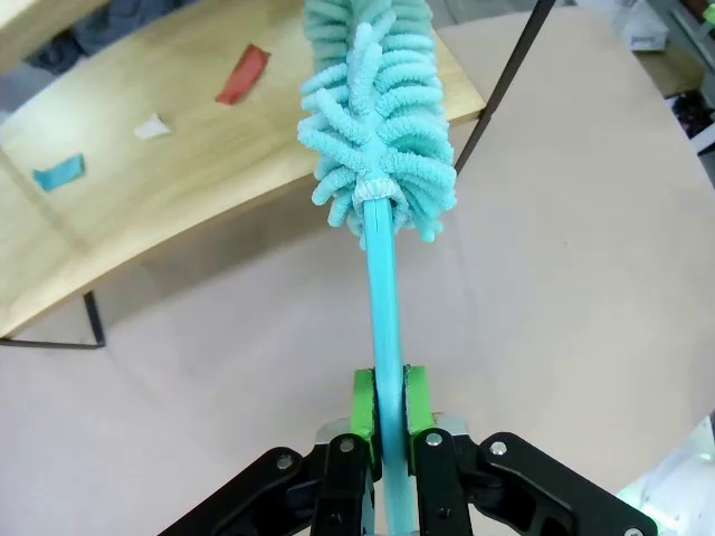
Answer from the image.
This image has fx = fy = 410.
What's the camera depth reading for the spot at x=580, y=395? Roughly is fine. 15 inches.
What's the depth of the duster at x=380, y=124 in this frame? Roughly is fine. About 5 inches.
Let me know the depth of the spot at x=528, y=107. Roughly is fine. The spot at x=528, y=107 sits about 17 inches away.
